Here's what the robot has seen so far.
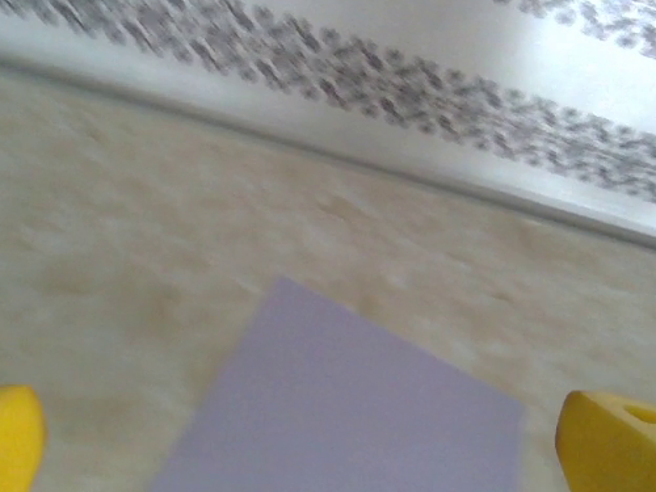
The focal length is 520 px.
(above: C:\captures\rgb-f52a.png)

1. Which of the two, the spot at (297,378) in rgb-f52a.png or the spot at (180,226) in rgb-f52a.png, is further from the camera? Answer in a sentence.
As for the spot at (297,378) in rgb-f52a.png and the spot at (180,226) in rgb-f52a.png, the farther away is the spot at (180,226) in rgb-f52a.png.
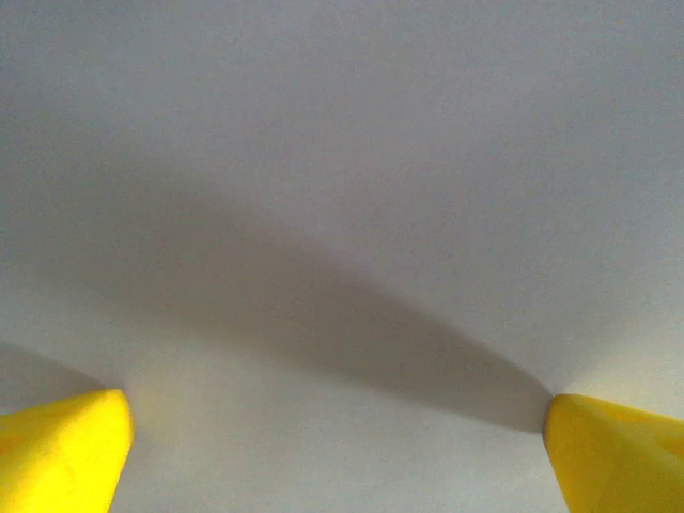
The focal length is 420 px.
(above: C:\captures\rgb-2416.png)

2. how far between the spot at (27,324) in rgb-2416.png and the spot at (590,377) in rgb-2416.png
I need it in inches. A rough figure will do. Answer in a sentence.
In the real scene, the spot at (27,324) in rgb-2416.png and the spot at (590,377) in rgb-2416.png are separated by 5 inches, point to point.
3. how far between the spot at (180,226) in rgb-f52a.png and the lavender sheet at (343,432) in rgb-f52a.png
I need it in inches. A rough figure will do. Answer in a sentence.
As the crow flies, the spot at (180,226) in rgb-f52a.png to the lavender sheet at (343,432) in rgb-f52a.png is 7 inches.
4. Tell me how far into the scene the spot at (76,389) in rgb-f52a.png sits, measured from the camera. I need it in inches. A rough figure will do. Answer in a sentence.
The spot at (76,389) in rgb-f52a.png lies at roughly 11 inches from the camera.
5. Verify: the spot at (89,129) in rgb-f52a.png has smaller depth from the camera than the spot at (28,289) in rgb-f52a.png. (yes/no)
No.
